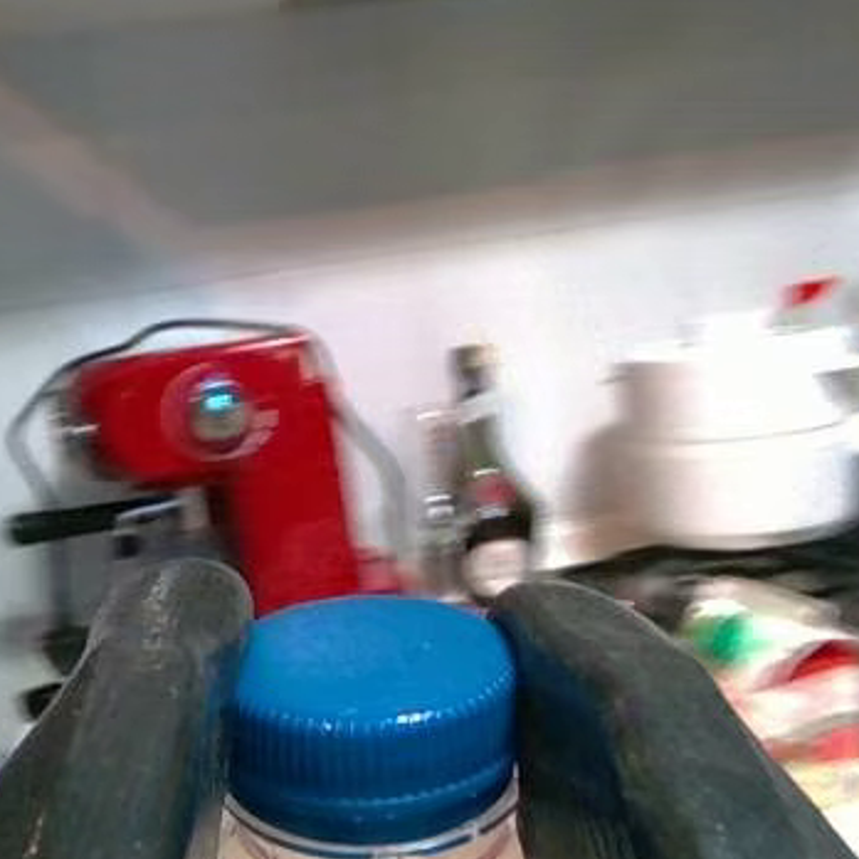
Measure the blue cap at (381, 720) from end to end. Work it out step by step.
True span ≈ 2.4 cm
Endpoints: (235, 716), (511, 724)
Span in the image = sqrt((511 - 235)^2 + (724 - 716)^2) = 276 px
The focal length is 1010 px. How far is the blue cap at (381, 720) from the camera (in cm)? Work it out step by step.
Distance from the camera = focal length * true span / span in the image = 1010 * 2.4 / 276 = 8.8 cm
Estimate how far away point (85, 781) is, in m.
0.063
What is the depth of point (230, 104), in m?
0.881
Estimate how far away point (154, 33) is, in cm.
86.4
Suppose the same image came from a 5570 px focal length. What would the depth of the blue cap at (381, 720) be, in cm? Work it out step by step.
Distance from the camera = focal length * true span / span in the image = 5570 * 2.4 / 276 = 48.4 cm
